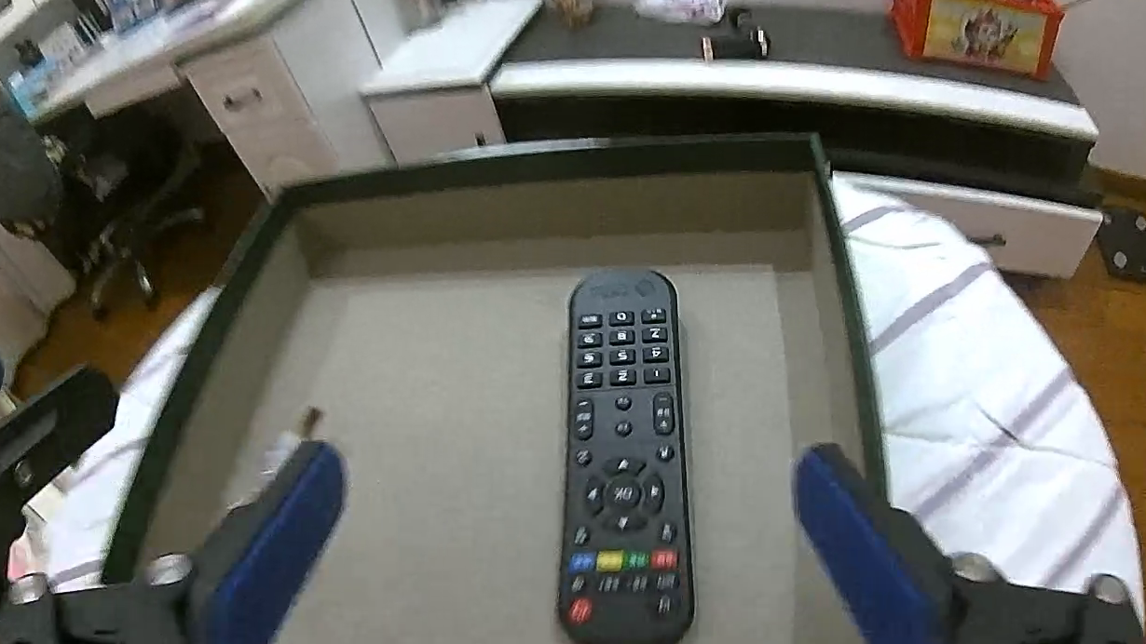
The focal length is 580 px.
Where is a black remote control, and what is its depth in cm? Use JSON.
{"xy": [625, 533], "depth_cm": 18.0}
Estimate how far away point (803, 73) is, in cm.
88.6
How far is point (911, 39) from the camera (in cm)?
86.2
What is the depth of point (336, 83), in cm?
106.0
